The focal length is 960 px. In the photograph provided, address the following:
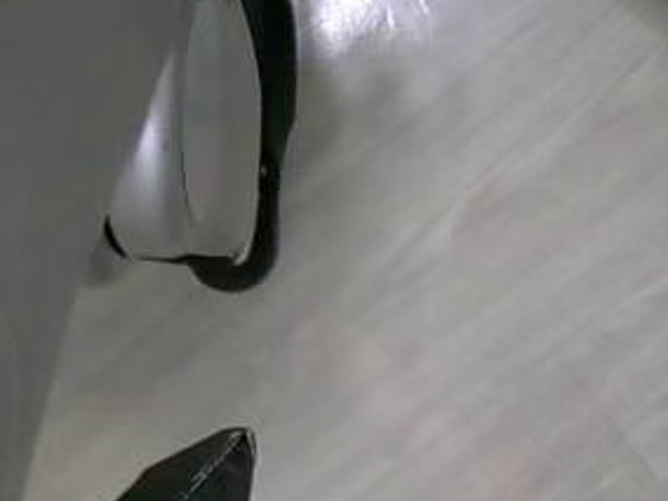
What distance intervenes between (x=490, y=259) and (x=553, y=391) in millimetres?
96

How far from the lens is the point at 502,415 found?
0.59 meters

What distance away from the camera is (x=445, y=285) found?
57.6 centimetres

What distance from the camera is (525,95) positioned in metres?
0.55

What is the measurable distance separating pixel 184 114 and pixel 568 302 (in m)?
0.37

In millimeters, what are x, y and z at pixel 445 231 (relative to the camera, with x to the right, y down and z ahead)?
(67, -11, 569)

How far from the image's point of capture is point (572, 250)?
57.1 cm

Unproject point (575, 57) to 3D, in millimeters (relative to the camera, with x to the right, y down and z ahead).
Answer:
(140, -112, 550)

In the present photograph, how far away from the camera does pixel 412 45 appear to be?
55.0 cm

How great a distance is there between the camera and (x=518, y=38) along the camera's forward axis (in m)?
0.55

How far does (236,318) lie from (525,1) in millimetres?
249

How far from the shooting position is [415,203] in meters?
0.57

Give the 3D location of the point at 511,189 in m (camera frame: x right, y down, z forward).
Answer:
(0.106, -0.036, 0.564)

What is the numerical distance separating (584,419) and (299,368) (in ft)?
0.60

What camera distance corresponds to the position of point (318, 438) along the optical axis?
0.60 m

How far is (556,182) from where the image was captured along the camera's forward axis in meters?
0.56

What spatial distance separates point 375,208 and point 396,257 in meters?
0.03

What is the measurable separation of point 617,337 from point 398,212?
0.16m
